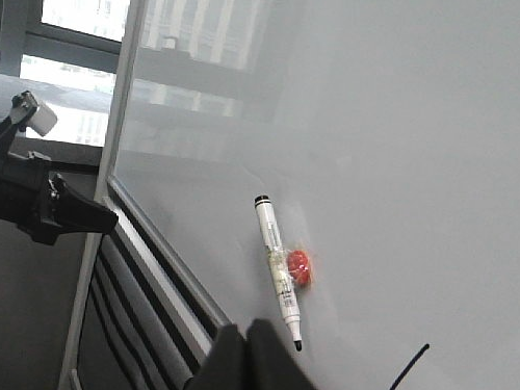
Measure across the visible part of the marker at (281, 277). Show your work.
True size ≈ 13.4 cm
Endpoints: (261, 195), (300, 351)
Size in the image = √((300 − 261)² + (351 − 195)²) = 161 px
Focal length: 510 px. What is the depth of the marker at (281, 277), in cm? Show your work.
Depth = focal length × true size / size in the image = 510 × 13.4 / 161 = 42.4 cm
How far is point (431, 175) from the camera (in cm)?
31.7
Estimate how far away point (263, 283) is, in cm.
47.5
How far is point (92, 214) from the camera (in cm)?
51.0
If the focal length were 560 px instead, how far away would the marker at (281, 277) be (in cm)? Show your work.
Depth = focal length × true size / size in the image = 560 × 13.4 / 161 = 46.6 cm
